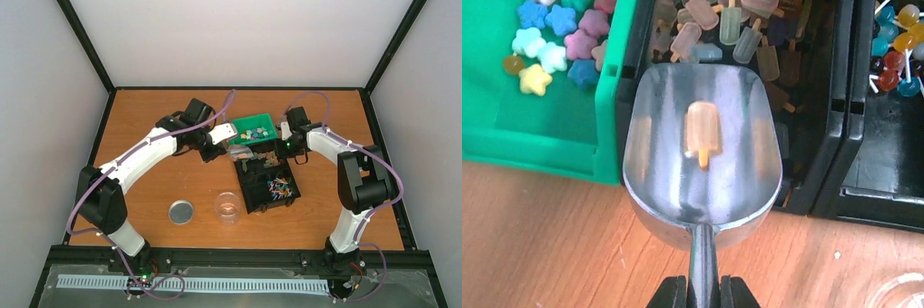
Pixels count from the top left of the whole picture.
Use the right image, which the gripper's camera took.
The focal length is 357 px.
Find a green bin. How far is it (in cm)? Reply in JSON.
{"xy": [524, 146], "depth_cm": 22.4}
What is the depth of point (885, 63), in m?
0.26
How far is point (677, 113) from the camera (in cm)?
15.6
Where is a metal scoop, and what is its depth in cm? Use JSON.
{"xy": [701, 178], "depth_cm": 13.6}
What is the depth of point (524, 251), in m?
0.25
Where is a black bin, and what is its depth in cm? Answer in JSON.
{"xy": [828, 196], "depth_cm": 20.6}
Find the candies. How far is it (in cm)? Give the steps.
Pixel: (565, 15)
Endpoints: (544, 20), (575, 20)
Size in pixels = 575 − 544 = 31 px
Real size ≈ 2.3 cm
Distance = focal length × real size / size in pixels = 357 × 2.3 / 31 = 26.5 cm
